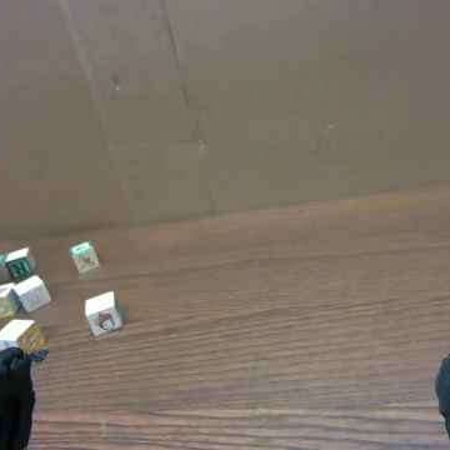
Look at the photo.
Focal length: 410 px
Prompt: How far does the hand need to go straight ahead to be even with the cube at [103, 308]? I need it in inches. Digits only.
Response: 10.7

Prompt: can u tell if the cube at [103, 308] is left or right of gripper
Response: left

